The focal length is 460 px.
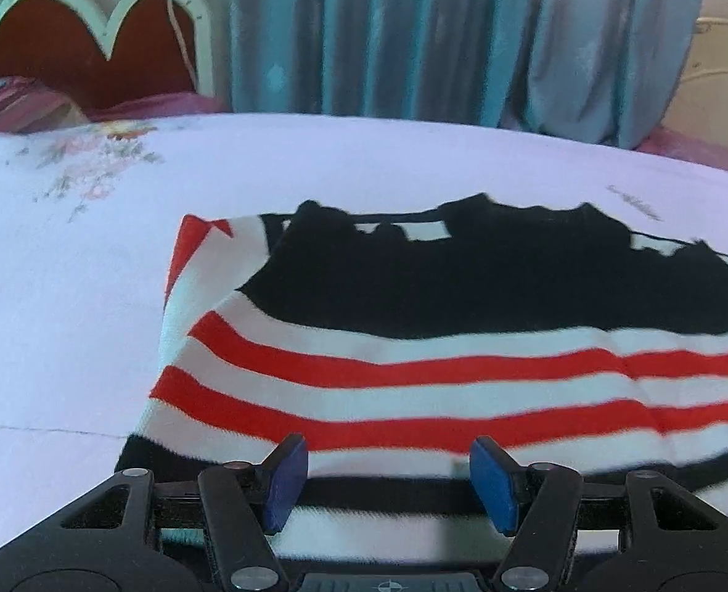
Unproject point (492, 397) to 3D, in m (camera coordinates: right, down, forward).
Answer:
(0.054, 0.042, 0.187)

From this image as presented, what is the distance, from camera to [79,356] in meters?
0.214

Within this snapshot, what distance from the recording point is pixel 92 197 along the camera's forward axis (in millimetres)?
337

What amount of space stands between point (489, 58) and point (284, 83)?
639mm

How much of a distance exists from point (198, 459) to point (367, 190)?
0.243 m

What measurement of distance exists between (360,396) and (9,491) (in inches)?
6.78

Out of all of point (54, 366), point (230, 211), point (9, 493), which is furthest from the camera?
point (230, 211)

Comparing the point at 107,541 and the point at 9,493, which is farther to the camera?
the point at 9,493

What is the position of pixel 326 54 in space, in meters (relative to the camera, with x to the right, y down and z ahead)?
(-0.123, -0.748, 1.288)

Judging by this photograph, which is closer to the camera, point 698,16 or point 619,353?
point 619,353

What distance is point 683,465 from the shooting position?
0.157 metres

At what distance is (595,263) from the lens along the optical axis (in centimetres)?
28.6

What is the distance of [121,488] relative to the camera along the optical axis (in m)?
0.084

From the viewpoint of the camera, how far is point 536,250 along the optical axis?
0.289 meters

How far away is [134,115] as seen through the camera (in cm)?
128.8

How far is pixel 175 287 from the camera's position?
23.0 centimetres

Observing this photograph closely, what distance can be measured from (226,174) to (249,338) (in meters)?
0.205
